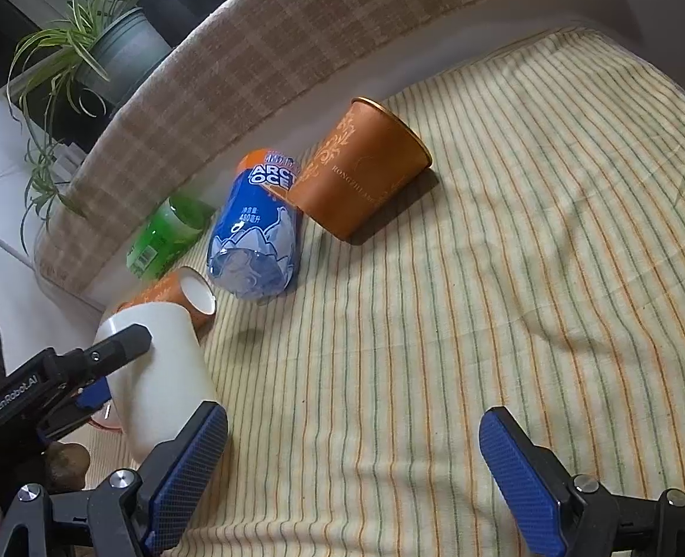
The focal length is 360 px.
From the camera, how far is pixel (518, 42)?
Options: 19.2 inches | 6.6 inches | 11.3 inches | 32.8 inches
11.3 inches
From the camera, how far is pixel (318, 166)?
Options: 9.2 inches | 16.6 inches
9.2 inches
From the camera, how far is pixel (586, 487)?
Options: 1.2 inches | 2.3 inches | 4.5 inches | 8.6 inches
2.3 inches
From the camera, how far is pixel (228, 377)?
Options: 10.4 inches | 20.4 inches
10.4 inches
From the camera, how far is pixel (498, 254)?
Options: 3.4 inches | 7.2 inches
7.2 inches
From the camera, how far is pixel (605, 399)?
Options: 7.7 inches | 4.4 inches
4.4 inches
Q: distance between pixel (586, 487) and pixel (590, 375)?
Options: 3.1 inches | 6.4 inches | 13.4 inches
3.1 inches
